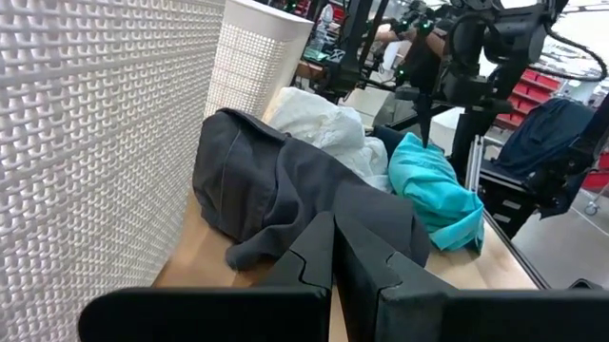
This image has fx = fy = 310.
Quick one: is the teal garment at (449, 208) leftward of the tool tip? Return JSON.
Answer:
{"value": false}
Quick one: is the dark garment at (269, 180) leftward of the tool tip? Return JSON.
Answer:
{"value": true}
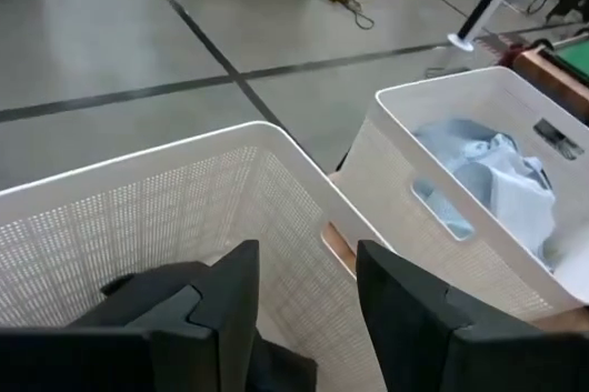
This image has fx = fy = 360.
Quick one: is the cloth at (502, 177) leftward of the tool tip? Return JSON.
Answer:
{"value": false}
